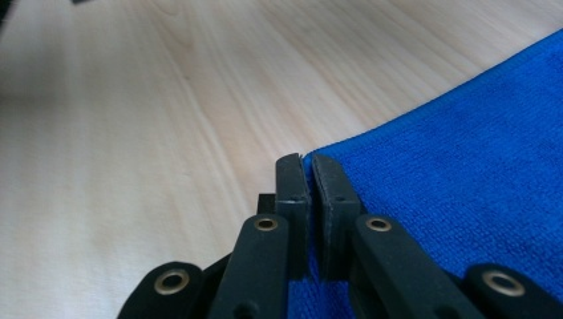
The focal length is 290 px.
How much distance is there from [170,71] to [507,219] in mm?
180

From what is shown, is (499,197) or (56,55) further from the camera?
(56,55)

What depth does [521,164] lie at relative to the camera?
10.4 cm

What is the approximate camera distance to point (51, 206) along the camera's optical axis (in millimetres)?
136

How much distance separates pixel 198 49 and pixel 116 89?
0.06 m

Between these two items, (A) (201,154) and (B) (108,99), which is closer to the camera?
(A) (201,154)

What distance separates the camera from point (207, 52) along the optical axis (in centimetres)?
18.2

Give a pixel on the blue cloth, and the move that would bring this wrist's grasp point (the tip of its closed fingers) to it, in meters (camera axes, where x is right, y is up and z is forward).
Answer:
[465, 145], offset (0.065, 0.012, 0.003)

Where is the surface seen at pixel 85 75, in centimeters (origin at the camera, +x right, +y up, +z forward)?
(-12.4, 5.3, 18.2)

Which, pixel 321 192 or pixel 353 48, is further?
pixel 353 48

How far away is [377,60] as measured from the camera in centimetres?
16.5

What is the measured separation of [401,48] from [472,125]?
0.07 meters

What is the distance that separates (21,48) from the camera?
0.667 feet

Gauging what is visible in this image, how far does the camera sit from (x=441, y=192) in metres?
0.10

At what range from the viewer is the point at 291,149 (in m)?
0.14

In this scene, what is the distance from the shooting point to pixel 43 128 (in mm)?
162

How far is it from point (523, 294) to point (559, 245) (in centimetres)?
5.5

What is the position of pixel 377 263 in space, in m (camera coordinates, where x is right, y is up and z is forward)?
(0.019, -0.021, 0.057)
